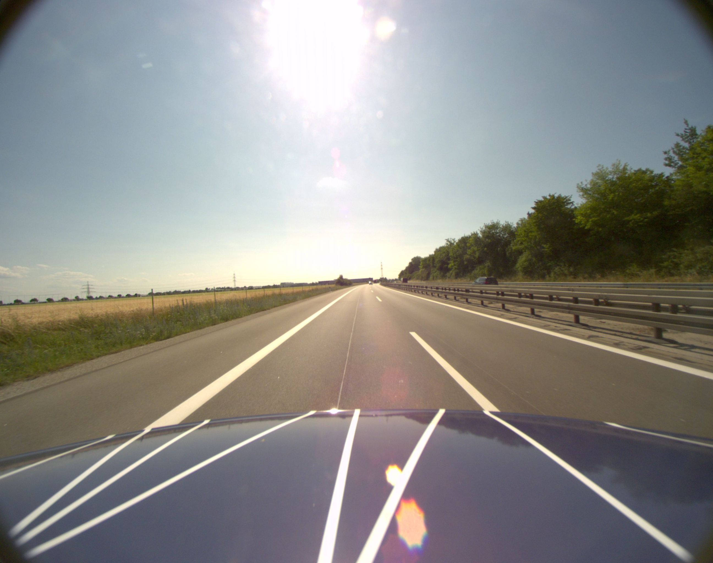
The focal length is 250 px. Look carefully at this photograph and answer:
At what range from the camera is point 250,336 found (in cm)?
815

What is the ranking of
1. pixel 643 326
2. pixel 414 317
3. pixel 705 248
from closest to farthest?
pixel 643 326 < pixel 414 317 < pixel 705 248

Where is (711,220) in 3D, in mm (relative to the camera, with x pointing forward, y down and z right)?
(18171, -4649, 25633)

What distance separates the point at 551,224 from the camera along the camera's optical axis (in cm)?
3191

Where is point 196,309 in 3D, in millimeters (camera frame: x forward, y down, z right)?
(12196, 1230, -7866)

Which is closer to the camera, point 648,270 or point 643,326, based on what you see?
point 643,326

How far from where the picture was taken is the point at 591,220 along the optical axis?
25237 mm

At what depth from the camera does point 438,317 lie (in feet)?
35.9

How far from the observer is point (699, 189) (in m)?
19.6

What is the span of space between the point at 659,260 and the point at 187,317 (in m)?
34.4

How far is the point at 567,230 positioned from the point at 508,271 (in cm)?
1229

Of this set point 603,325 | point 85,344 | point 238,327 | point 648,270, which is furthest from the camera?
point 648,270

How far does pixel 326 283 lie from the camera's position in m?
57.8

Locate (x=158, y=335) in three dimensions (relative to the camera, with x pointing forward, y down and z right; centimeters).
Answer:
(835, 169, -665)

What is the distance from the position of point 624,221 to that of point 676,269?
6.72m

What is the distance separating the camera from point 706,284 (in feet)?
54.4

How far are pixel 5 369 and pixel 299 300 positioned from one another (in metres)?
18.9

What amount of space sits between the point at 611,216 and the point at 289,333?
33.4 meters

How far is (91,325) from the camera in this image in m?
8.38

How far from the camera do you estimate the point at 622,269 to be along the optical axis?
76.5 ft

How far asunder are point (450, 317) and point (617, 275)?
24.3 meters

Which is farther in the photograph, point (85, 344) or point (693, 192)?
point (693, 192)

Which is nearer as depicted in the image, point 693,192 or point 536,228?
point 693,192
